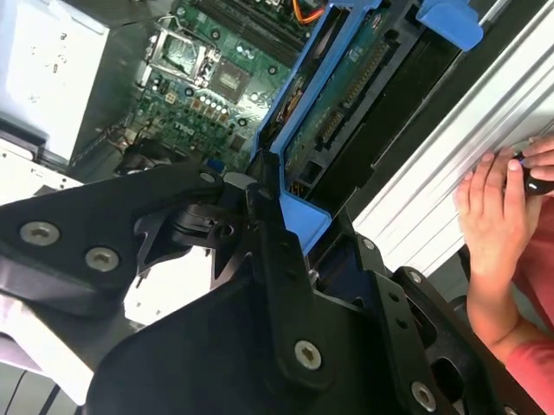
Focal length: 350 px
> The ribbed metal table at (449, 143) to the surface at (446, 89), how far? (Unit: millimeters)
I'd say 236 millimetres.
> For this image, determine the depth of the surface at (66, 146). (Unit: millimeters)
Its depth is about 311 millimetres.
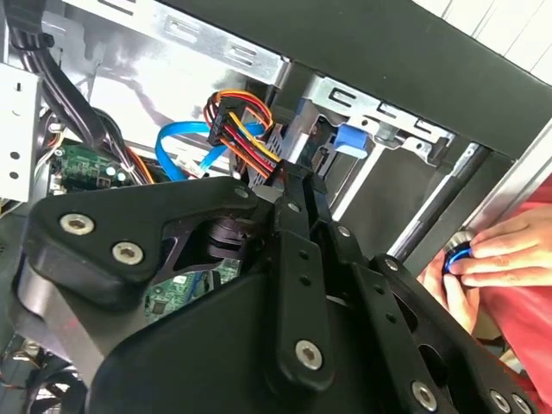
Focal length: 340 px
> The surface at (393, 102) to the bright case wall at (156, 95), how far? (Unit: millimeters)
I'd say 218 millimetres.
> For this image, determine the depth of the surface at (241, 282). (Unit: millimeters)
Its depth is about 82 millimetres.
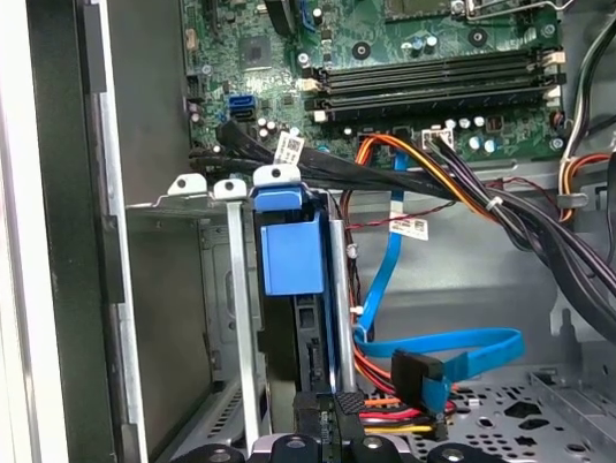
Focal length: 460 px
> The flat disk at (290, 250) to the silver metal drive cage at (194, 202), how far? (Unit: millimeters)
I'd say 47 millimetres.
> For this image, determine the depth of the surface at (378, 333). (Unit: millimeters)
Its depth is about 323 millimetres.
